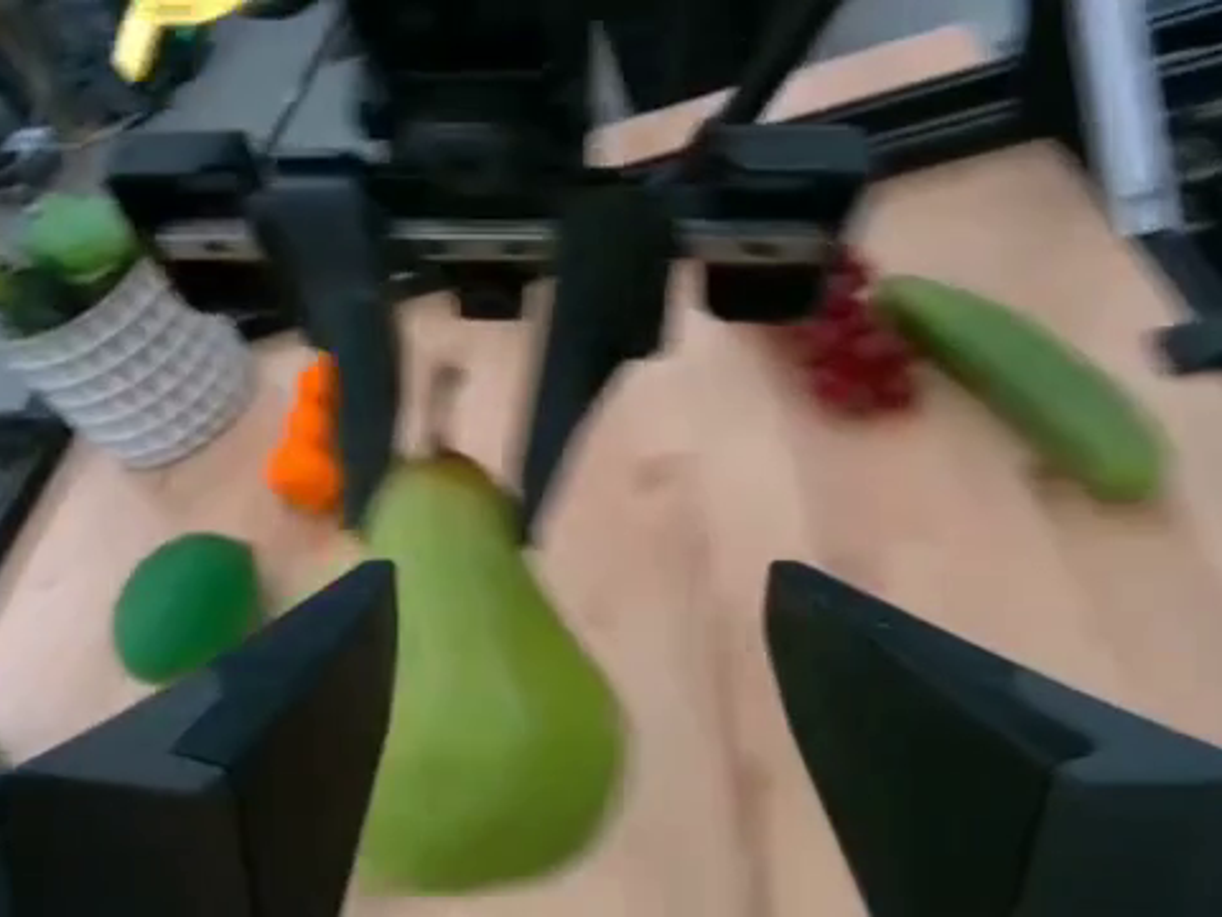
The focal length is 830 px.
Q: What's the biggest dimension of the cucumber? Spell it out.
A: fifteen centimetres
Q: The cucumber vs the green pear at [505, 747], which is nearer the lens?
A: the green pear
